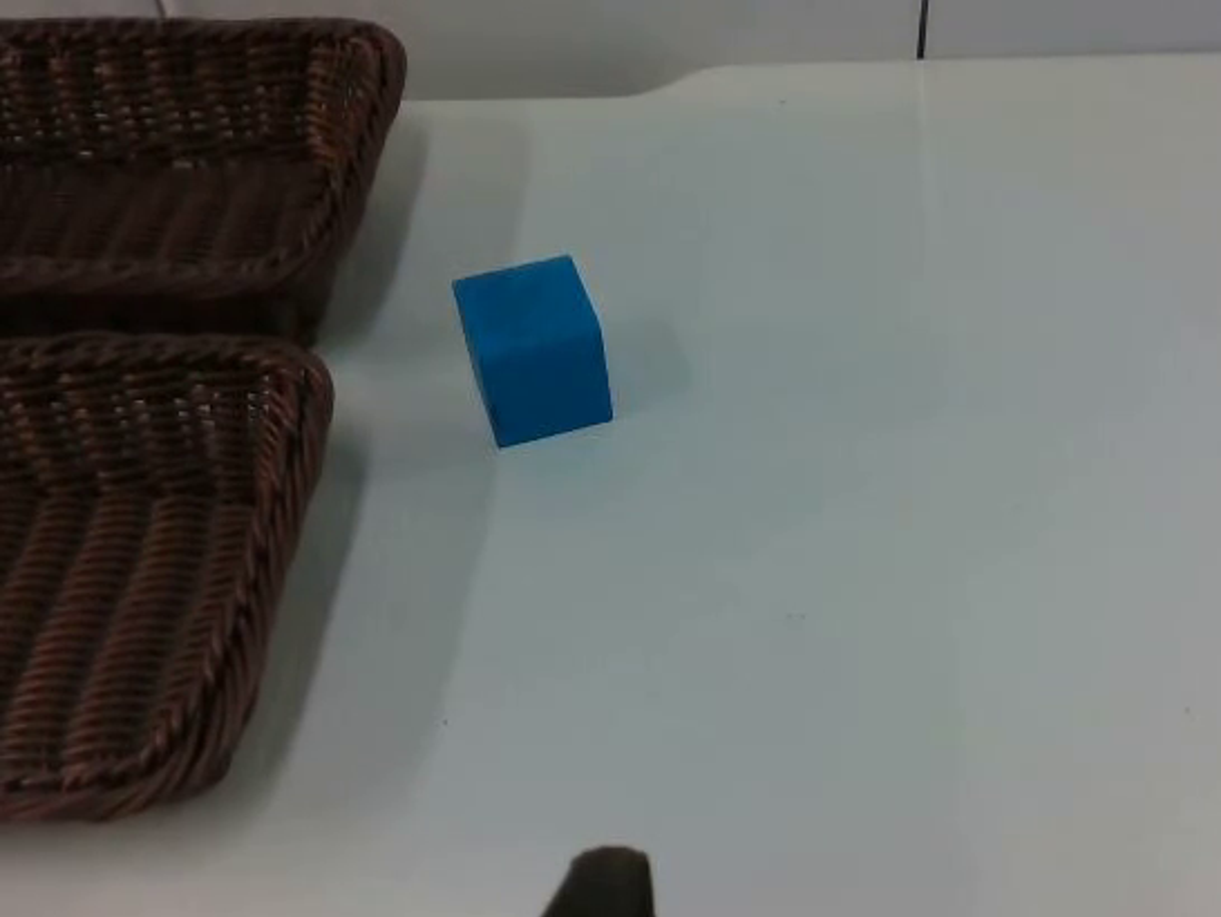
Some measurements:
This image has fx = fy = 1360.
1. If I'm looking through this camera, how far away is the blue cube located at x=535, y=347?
51.5 cm.
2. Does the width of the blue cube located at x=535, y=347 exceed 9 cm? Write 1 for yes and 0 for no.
0
